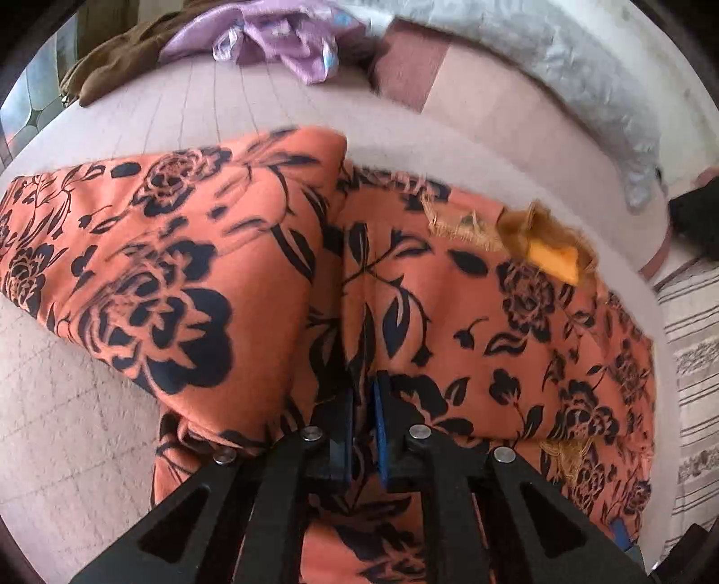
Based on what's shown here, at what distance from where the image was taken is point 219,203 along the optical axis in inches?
4.29

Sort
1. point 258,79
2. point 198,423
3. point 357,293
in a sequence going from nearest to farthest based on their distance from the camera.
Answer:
1. point 198,423
2. point 357,293
3. point 258,79

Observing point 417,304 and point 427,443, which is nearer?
point 427,443

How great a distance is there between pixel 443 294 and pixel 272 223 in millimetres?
88

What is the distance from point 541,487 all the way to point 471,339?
3.56 inches

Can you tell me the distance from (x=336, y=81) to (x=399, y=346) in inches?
12.51

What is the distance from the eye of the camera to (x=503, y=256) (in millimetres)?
166

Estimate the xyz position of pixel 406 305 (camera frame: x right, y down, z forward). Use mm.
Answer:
(22, 0, 125)

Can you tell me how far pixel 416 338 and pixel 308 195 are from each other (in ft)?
0.26

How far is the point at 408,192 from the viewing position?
17.0 cm

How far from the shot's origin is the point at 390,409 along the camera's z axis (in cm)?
8.9

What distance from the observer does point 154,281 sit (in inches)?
3.30

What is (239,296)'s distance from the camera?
0.08m

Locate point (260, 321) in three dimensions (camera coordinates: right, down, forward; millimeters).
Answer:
(-30, 5, 82)

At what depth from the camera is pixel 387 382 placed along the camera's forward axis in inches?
4.02

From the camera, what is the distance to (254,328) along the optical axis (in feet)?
0.26

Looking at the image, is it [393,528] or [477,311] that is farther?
[477,311]

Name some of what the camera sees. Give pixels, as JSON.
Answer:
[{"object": "purple garment", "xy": [288, 40]}, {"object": "striped pillow", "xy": [691, 341]}]
